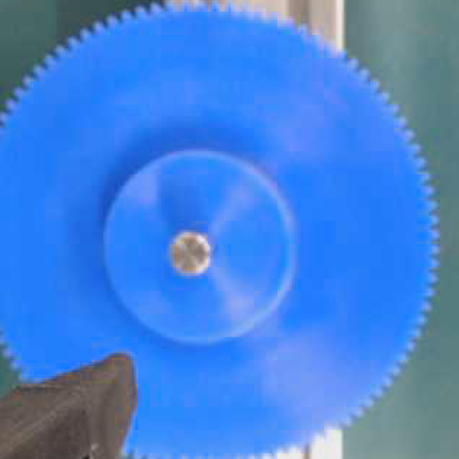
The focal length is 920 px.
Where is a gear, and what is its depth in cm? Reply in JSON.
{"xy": [201, 236], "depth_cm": 28.5}
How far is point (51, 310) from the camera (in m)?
0.299
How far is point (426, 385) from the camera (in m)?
0.362
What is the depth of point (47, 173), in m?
0.293
